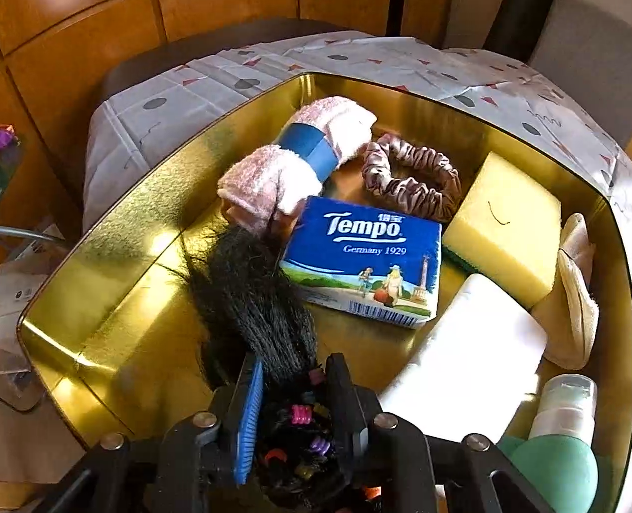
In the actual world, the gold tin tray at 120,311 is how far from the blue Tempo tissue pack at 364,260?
136 mm
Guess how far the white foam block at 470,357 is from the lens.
117 mm
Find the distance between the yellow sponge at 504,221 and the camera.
149 mm
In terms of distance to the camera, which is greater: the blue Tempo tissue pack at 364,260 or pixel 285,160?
pixel 285,160
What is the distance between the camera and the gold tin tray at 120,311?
147 mm
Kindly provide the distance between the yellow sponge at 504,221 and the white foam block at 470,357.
81 mm
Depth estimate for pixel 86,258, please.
117 mm
